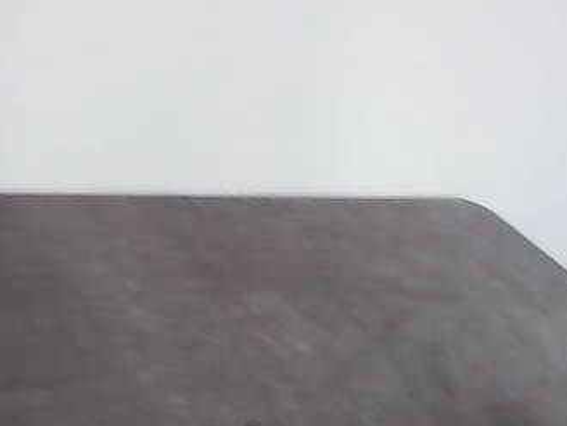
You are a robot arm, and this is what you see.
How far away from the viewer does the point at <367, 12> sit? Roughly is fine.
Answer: 37 in.
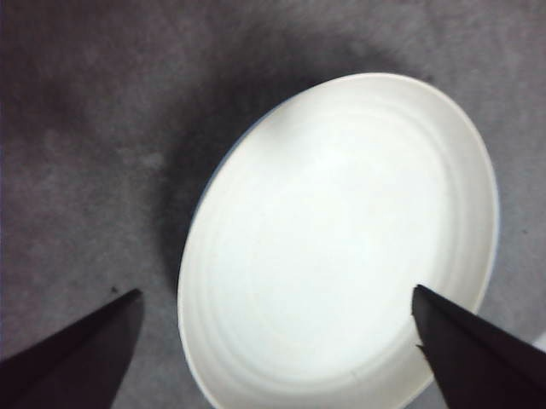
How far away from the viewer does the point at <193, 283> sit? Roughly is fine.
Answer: 8 in.
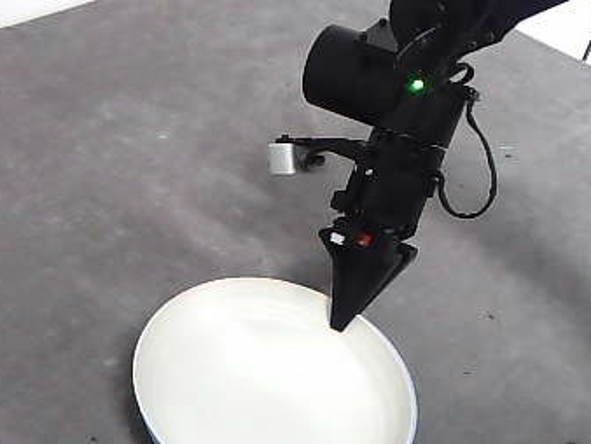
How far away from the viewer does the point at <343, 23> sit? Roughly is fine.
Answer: 43 in.
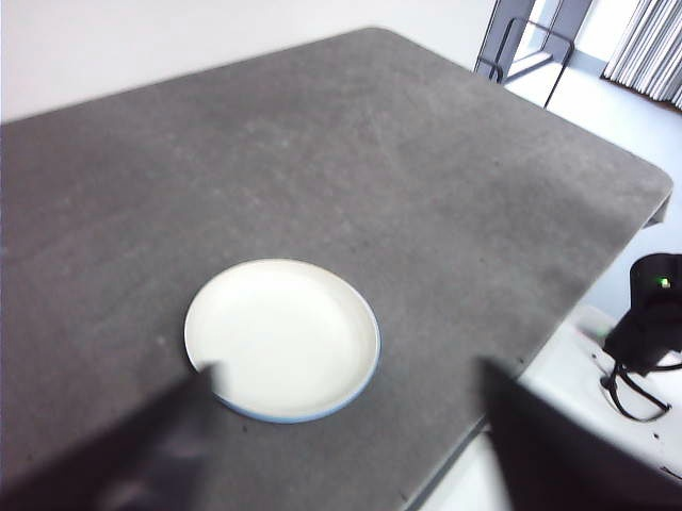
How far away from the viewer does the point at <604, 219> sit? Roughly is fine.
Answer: 31 in.
